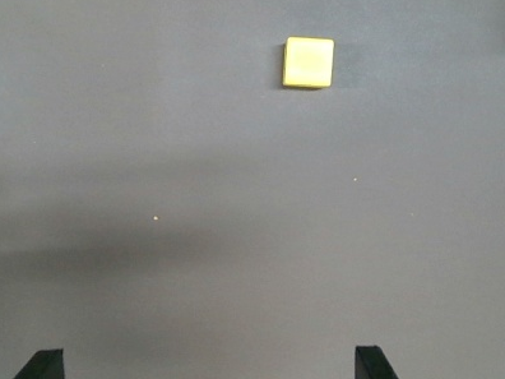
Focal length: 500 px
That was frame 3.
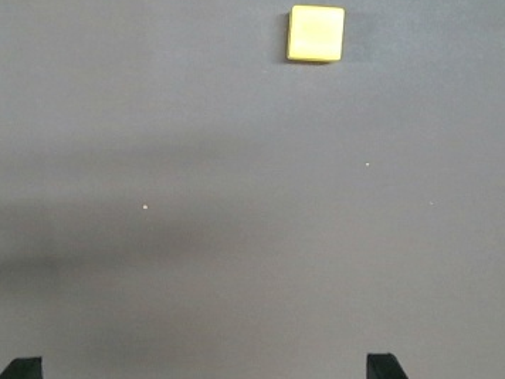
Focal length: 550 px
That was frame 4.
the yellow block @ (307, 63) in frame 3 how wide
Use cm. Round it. Maybe 5cm.
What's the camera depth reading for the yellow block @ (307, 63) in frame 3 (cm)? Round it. It's 53cm away.
